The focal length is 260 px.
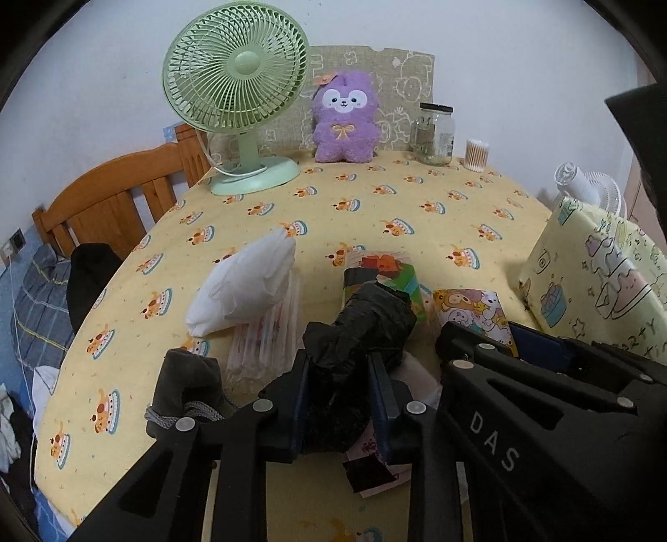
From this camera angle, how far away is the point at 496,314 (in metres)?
0.139

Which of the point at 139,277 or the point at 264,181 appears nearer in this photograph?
the point at 139,277

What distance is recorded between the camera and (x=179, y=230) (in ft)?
0.985

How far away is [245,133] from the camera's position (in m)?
0.355

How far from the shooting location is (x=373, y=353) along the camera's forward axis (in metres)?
0.114

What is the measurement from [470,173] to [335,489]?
1.867 feet

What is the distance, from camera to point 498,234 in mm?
266

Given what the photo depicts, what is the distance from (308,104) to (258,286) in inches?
21.29

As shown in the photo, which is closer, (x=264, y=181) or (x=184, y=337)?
(x=184, y=337)

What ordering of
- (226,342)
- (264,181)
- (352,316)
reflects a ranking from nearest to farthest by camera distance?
(352,316), (226,342), (264,181)

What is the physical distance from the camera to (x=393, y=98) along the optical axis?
463 mm

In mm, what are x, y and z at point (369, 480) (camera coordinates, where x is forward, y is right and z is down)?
(98, 16, 90)

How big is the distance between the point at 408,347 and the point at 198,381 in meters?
0.124

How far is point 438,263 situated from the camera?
0.225 m

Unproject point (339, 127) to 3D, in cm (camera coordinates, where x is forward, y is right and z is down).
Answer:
(42.5, 0.6, -31.8)

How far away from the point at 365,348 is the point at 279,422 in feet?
0.182

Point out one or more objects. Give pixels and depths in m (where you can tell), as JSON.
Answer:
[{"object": "clear striped pack", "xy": [267, 338]}, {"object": "crumpled black plastic bag roll", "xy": [359, 334], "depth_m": 0.117}, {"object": "dark grey drawstring pouch", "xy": [184, 384], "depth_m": 0.096}, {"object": "wooden chair", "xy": [113, 200]}, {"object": "white soft pack", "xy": [246, 288], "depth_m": 0.134}, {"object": "green fan", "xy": [234, 84], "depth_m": 0.226}]

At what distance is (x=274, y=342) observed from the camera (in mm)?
156
